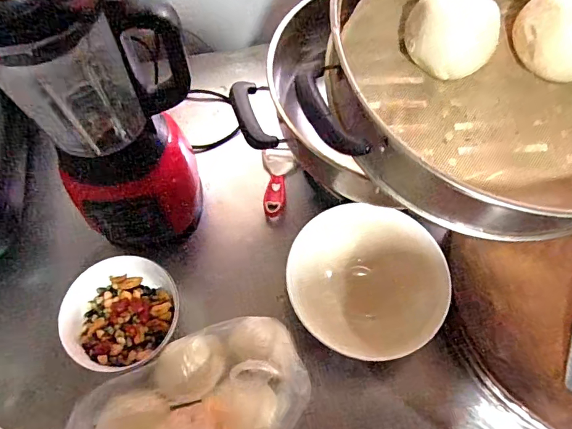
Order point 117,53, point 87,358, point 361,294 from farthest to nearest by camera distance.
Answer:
point 361,294 > point 87,358 > point 117,53

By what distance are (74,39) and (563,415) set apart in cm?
66.9

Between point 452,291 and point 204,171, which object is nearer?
point 452,291

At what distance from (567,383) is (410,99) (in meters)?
0.409

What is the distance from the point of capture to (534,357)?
548 mm

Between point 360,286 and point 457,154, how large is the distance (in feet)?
0.882

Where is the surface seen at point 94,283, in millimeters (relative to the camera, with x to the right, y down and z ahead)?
(-270, 98, 608)

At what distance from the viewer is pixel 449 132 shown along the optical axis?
16.61 inches

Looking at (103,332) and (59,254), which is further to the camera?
(59,254)

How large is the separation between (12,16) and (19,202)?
44.1 cm

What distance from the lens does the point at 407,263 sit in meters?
0.612

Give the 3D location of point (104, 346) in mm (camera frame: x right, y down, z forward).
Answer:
(-239, 174, 567)

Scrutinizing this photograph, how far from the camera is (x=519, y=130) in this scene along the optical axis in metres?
0.429

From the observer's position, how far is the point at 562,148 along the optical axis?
0.425 metres

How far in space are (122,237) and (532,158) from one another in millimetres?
552

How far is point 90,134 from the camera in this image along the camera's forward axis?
1.484ft

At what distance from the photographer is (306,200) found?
0.724m

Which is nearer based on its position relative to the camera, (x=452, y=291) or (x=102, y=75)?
(x=102, y=75)

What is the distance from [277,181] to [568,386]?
49.2cm

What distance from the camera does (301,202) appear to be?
72.3 centimetres

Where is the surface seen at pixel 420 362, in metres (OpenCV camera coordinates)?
(0.190, 0.209, 0.608)

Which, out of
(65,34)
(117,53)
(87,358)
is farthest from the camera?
(87,358)

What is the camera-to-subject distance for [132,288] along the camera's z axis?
24.24 inches
